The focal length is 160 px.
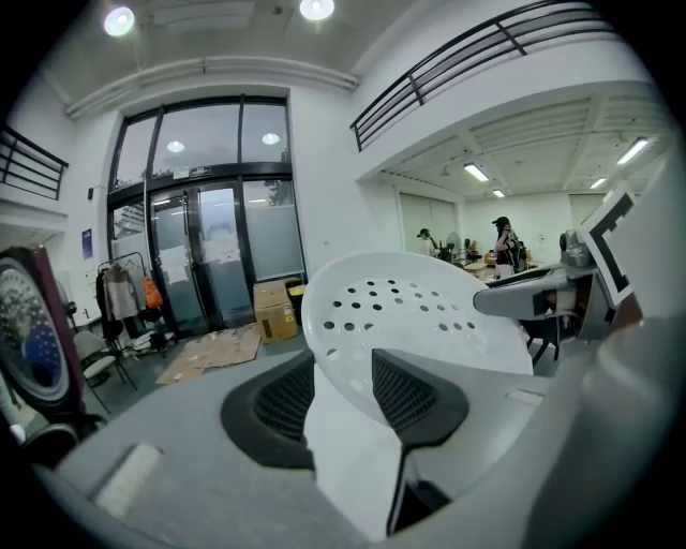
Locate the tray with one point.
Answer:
[413,312]

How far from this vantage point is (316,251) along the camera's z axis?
8.948ft

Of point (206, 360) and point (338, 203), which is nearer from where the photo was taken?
point (206, 360)

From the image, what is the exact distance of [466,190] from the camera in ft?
14.300

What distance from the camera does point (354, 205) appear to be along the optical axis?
2967 mm

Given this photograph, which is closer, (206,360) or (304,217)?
(206,360)

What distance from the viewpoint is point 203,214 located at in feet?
6.616

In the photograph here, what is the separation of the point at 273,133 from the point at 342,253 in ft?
8.786

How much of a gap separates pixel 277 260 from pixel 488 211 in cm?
683.5

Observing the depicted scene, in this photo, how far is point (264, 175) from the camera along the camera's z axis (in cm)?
239.3

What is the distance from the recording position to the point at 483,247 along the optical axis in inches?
191.55

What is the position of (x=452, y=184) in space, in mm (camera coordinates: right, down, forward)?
(3338, -2647, 3956)

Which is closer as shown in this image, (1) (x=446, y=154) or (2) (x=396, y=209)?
(1) (x=446, y=154)

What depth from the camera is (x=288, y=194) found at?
266.8cm

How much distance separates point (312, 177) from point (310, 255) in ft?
4.491

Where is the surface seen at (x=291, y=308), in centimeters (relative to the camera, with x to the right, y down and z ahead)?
(-65.0, 45.6, 199.7)

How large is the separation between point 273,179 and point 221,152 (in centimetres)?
106.3

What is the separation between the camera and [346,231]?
2952 millimetres
